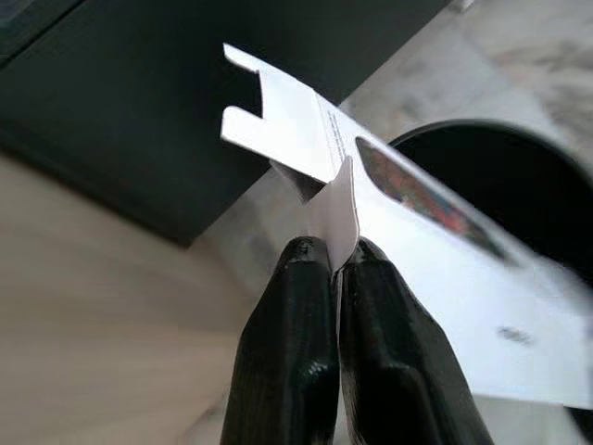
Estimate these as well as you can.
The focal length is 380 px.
What's the distance from my viewpoint to pixel (132, 208) in inches? Number only. 16.9
How far back from the lens is pixel (391, 273) in inches? Number only. 2.8
I'm trying to tell which is farther from the camera, pixel (557, 106) or pixel (326, 428). pixel (557, 106)
the camera and pixel (142, 211) more than 8 inches apart? yes
